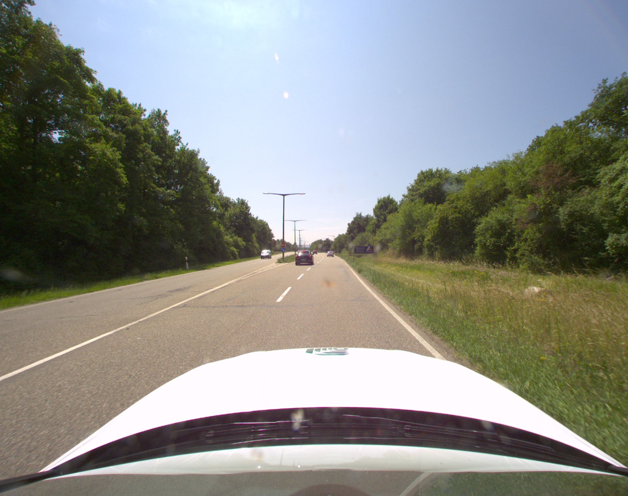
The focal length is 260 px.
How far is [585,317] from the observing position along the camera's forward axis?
3.47 metres

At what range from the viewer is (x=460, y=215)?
22308 millimetres

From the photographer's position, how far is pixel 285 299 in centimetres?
805

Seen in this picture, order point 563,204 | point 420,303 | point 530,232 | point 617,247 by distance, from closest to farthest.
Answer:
point 420,303 < point 617,247 < point 563,204 < point 530,232

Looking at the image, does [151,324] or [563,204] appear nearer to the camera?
[151,324]

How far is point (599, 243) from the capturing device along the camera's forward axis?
13016mm

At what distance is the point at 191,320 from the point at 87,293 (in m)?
8.15

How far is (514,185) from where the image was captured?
1951 centimetres

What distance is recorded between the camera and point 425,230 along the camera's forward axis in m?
30.0

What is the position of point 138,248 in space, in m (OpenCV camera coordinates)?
(-14.67, 0.04, 22.37)

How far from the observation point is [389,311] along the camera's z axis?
6.32 meters

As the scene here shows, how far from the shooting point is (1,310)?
8150 millimetres

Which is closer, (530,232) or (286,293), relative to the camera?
(286,293)

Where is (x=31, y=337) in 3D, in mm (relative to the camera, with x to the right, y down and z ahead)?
(-5309, 1670, 5098)

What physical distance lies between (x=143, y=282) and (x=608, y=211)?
2386 cm

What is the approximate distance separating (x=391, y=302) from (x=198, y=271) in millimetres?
18688

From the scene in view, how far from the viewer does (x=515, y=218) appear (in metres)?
18.8

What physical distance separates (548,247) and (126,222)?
98.2 feet

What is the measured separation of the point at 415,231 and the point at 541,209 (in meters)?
18.5

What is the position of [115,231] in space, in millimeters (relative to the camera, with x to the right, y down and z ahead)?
(-14515, -1166, 19618)

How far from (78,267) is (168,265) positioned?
8.85 meters

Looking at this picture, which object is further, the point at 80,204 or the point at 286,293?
the point at 80,204

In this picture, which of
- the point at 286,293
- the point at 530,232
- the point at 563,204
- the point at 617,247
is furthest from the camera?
the point at 530,232
